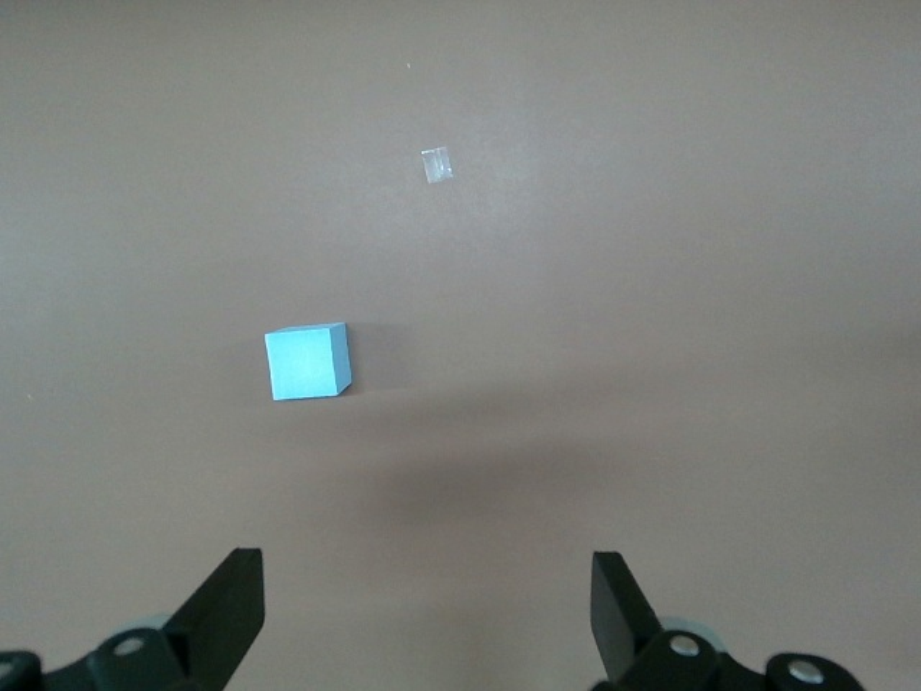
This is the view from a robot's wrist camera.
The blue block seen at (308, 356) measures 7 centimeters across.
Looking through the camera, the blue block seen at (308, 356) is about 50 centimeters away.
